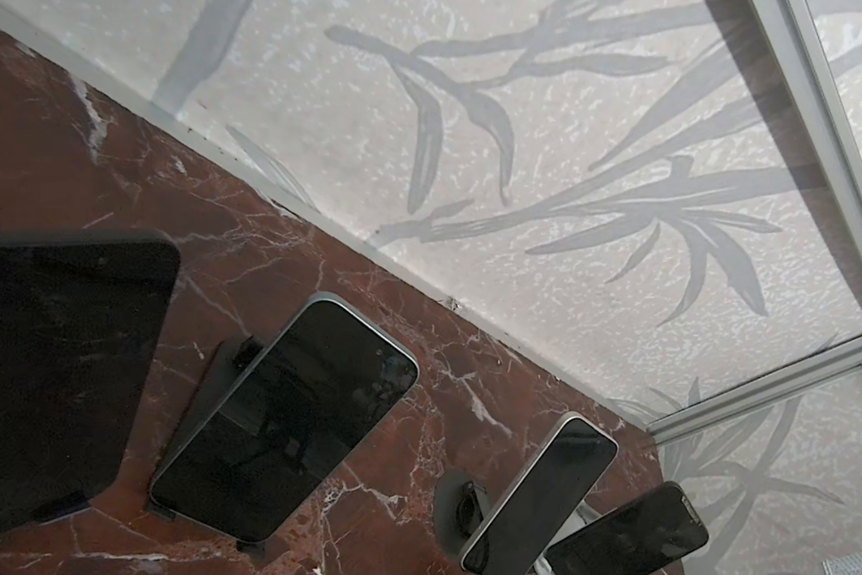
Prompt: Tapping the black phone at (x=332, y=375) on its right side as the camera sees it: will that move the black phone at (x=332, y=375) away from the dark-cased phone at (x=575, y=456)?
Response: yes

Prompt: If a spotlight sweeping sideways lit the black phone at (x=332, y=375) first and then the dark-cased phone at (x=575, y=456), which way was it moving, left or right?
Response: right

